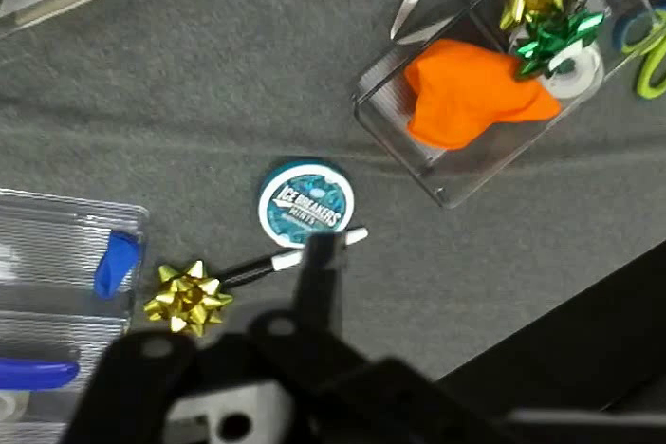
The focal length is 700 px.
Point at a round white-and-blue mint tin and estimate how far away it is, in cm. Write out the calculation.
Location: (305, 204)
Opposite edges: (260, 219), (349, 183)
Size in the image = sqrt((349 - 260)**2 + (219 - 183)**2) = 96 px
Real size ~ 7.9 cm
Depth = focal length * real size / size in the image = 700 * 7.9 / 96 = 57.6 cm
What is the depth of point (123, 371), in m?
0.101
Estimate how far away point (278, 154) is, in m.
0.555
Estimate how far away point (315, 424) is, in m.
0.100
